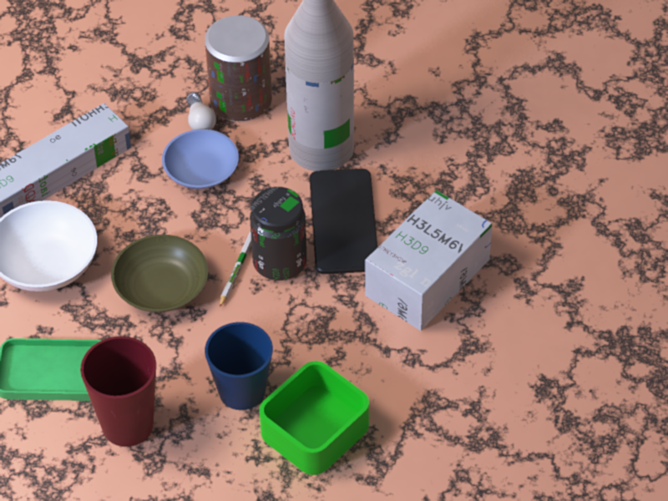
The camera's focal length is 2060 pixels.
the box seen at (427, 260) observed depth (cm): 222
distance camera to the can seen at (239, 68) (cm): 235
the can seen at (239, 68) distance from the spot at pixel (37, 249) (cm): 31
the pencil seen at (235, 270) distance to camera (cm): 228
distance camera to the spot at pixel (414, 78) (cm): 247
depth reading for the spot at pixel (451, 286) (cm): 225
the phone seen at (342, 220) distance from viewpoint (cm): 233
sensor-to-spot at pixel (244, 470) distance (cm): 213
